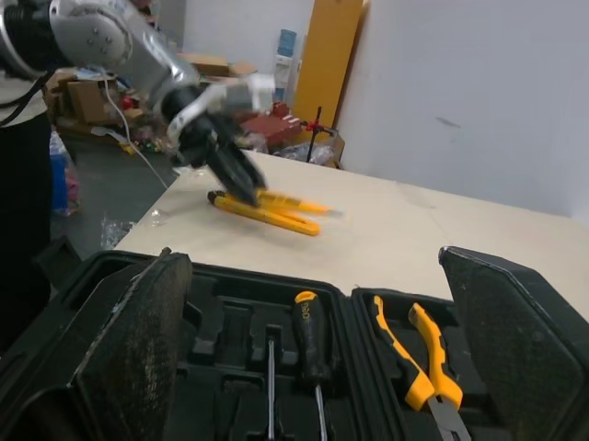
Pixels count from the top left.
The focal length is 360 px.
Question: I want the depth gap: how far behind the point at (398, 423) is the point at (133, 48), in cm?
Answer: 14.6

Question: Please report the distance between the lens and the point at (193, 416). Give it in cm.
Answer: 17.9

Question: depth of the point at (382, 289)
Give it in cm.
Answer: 29.9

